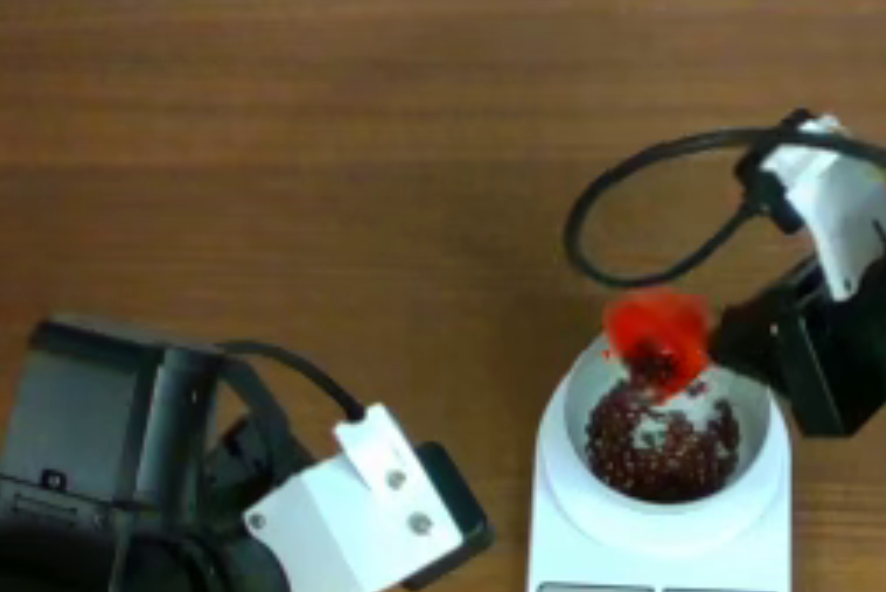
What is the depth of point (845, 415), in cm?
69.4
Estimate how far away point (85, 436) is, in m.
0.48
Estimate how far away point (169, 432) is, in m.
0.51
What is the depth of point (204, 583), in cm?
55.1
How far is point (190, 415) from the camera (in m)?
0.51
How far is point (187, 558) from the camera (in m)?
0.55
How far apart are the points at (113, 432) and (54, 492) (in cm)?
2.6
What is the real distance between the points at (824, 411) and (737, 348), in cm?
9.1
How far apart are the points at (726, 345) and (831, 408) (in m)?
0.10
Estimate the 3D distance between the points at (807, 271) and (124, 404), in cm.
34.2
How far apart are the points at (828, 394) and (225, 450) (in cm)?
25.5
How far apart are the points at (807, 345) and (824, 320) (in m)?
0.01
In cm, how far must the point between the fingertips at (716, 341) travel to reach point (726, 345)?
1.3
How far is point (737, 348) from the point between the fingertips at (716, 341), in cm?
1.6
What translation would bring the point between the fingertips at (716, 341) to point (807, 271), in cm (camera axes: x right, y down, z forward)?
3.3, -2.5, -7.4
